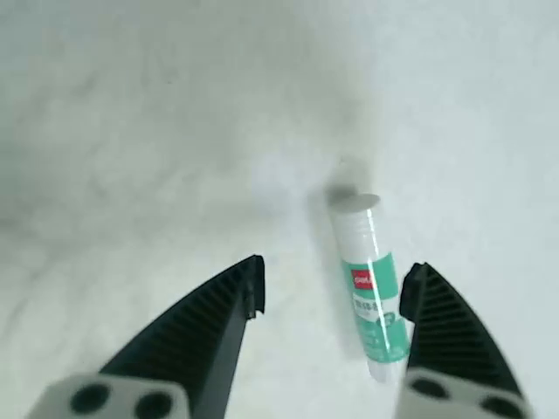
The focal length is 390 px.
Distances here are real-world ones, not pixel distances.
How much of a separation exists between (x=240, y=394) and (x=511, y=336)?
0.138m

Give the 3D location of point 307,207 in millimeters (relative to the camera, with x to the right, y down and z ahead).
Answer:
(8, -1, 163)

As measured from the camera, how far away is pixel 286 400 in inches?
7.30

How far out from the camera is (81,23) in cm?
13.2

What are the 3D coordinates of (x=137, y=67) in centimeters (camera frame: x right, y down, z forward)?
(-5.3, -5.0, 13.9)

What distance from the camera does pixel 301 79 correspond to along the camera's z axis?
150 millimetres

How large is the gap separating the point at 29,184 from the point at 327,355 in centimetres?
14.2

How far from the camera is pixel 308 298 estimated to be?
0.570 feet

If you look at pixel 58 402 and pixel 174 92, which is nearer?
pixel 58 402

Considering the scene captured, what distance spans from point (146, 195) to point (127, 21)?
0.199 feet

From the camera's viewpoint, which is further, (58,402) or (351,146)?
(351,146)

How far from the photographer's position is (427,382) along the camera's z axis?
77 millimetres

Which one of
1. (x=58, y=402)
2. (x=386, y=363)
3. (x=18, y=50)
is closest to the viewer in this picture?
(x=58, y=402)

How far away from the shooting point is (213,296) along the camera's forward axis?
0.360ft

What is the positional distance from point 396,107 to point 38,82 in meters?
0.131

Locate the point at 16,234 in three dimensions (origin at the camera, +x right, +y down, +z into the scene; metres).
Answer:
(-0.099, 0.009, 0.144)

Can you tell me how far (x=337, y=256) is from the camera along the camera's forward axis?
0.561ft

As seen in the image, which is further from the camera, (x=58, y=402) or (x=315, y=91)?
(x=315, y=91)

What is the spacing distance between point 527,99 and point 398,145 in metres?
0.061

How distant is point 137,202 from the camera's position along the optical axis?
15.0cm

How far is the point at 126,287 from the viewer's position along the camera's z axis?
0.515 feet

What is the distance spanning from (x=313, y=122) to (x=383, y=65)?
35 mm

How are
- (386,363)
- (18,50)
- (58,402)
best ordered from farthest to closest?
(386,363) > (18,50) > (58,402)
